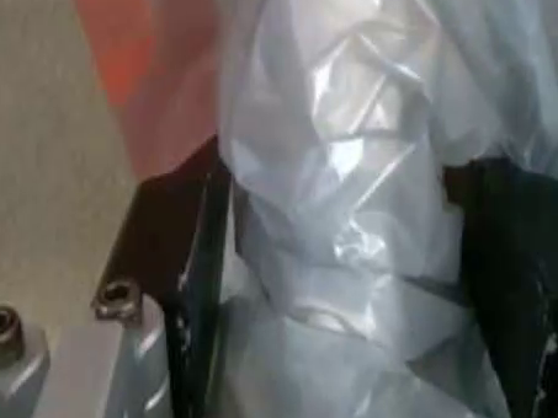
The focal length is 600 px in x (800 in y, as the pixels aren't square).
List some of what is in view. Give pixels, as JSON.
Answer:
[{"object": "crinkled garbage bag", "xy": [359, 127]}]

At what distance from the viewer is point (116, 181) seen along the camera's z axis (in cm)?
33.1

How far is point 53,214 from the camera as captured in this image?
0.324m

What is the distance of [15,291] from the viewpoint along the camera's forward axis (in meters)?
0.319

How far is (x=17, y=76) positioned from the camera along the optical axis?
0.326 meters

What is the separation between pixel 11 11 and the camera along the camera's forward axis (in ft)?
1.074

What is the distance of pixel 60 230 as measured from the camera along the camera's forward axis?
324 mm
